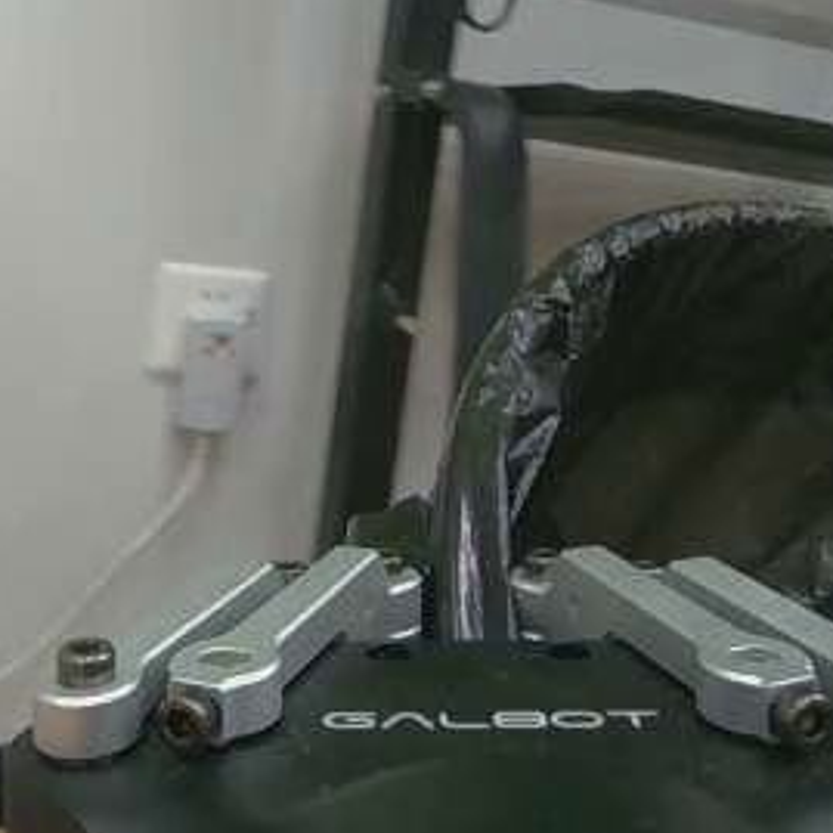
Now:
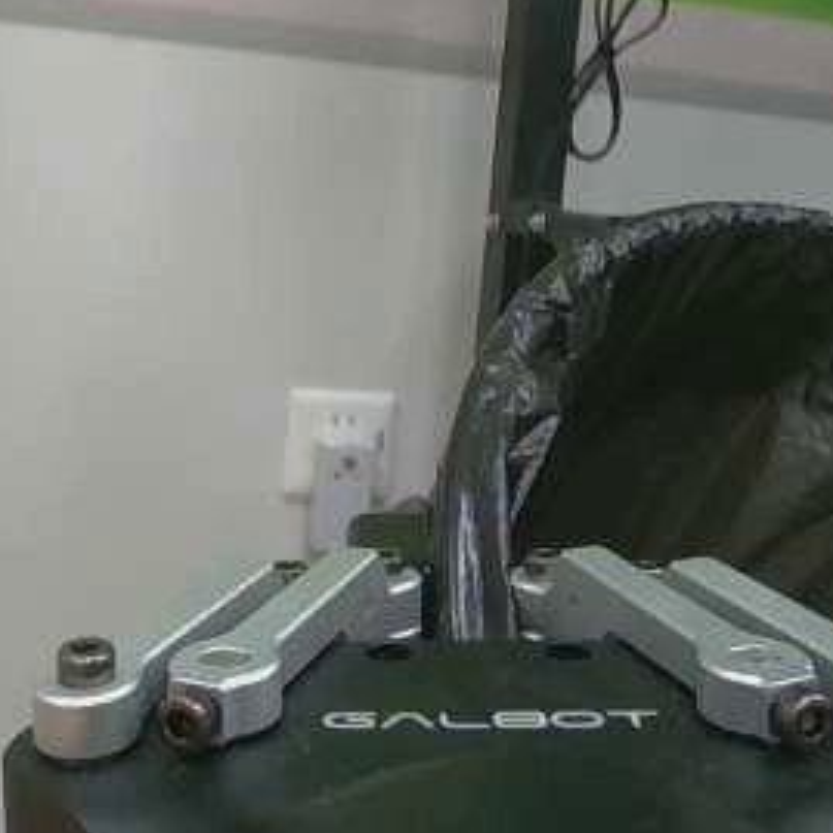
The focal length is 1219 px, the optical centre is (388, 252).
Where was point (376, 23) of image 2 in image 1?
out of view
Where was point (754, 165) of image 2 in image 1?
[630, 60]
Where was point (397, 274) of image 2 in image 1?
[276, 148]
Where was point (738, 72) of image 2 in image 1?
out of view
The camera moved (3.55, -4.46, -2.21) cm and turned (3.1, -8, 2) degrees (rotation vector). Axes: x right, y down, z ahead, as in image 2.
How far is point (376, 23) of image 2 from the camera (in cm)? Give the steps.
In image 1: out of view, so can't triangulate
Estimated depth ~ 95.1 cm
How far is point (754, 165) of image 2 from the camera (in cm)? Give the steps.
In image 1: (630, 60)
Lens distortion: small
Corrected for the turn = (630, 60) rotated by (-3.1, 8, -2) degrees = (805, 110)
Disparity in y = 110 - 165 = -55 px
Pixels from centre = 110 - 252 = -142 px
Depth = (focal length * move down - pixels from centre * move ahead) / disparity = (1219 * (-4.46) - (-142) * (-2.21)) / (-55) = (-5436.74 - 313.82) / (-55) = -5750.56 / (-55) = 104.6 cm
